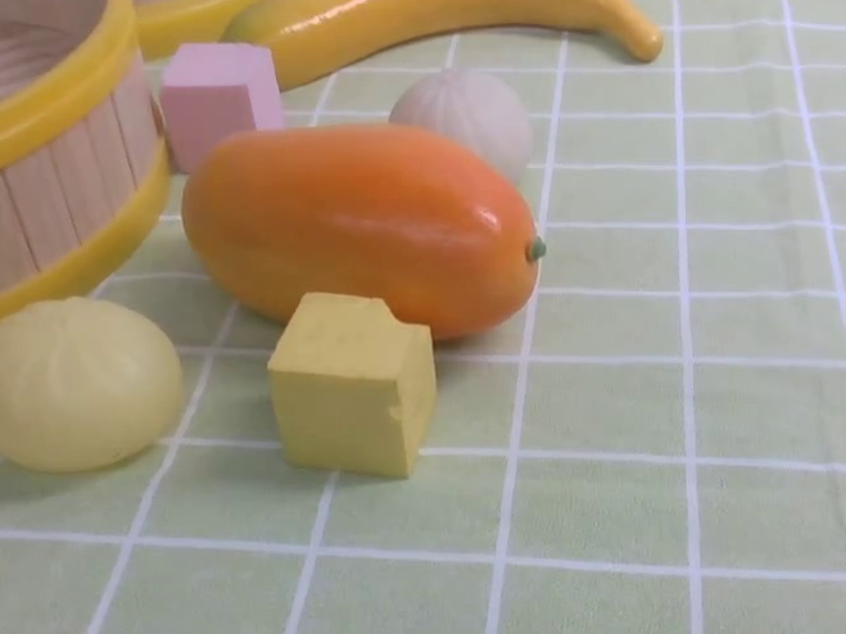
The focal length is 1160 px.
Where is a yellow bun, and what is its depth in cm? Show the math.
Location: (72, 383)
Opposite edges: (63, 299), (85, 471)
Span in pixels = sqrt((85 - 63)^2 + (471 - 299)^2) = 173 px
True span ≈ 4.8 cm
Distance = focal length * true span / span in pixels = 1160 * 4.8 / 173 = 32.2 cm
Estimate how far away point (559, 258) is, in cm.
37.5
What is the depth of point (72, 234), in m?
0.374
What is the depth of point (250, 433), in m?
0.330
